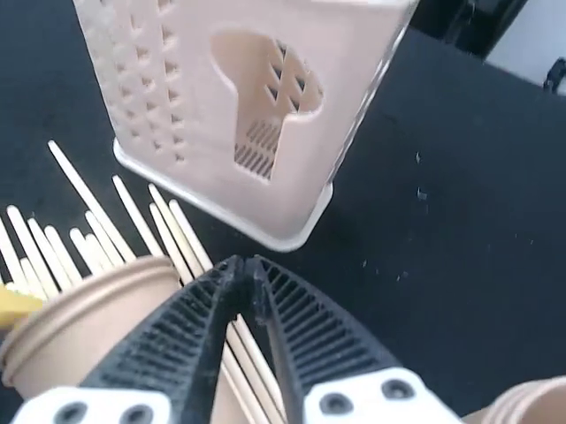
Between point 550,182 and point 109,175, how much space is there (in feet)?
1.044

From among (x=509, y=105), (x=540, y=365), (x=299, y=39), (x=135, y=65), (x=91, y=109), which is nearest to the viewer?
(x=299, y=39)

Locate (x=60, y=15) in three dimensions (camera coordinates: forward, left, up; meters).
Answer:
(0.329, 0.178, 0.156)

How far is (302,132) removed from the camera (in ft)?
0.542

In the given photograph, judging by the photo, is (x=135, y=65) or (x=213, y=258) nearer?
(x=135, y=65)

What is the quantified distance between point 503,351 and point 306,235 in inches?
5.12

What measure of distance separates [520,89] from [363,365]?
1.210ft

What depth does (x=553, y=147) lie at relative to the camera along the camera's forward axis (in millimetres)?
328

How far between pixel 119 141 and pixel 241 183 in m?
0.092

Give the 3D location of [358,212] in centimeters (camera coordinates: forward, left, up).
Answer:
(26.8, -5.4, -0.4)

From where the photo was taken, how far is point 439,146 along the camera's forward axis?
0.311 meters

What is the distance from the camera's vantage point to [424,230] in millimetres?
267

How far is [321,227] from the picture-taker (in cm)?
25.8

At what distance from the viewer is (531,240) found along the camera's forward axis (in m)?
0.275

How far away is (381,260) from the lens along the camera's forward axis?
0.823ft

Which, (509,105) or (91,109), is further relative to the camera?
(509,105)

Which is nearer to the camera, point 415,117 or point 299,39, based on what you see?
point 299,39

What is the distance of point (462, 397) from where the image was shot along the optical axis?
0.702 ft

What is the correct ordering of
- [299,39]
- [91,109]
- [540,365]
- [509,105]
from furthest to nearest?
[509,105], [91,109], [540,365], [299,39]

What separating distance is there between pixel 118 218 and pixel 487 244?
0.237 m

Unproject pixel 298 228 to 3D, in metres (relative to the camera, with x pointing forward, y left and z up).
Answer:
(0.234, -0.012, -0.013)

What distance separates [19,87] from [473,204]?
1.085 ft

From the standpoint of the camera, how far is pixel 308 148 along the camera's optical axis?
17.3 cm
